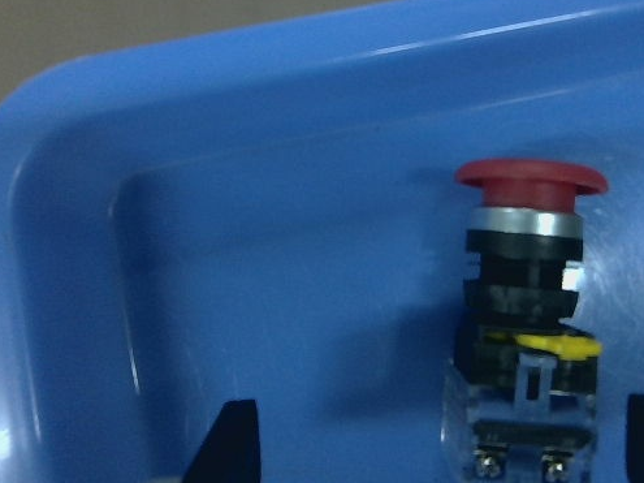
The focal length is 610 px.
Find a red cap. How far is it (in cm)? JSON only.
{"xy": [524, 184], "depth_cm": 15.9}
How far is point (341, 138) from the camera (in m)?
0.188
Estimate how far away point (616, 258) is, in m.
0.190
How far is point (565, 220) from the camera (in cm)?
16.0
